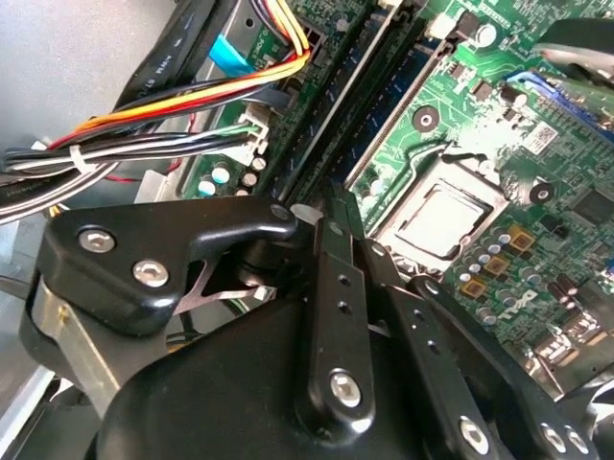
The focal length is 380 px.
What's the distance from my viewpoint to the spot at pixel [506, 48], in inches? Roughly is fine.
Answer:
6in.
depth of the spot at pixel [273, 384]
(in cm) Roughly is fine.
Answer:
It's roughly 7cm from the lens.
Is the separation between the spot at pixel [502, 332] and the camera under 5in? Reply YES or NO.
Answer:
NO
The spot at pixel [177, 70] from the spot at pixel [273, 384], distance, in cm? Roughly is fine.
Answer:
Roughly 9cm.
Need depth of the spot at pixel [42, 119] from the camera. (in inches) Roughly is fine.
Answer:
Depth: 7in.
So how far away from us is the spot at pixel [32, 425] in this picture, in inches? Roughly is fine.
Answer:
7in or so.
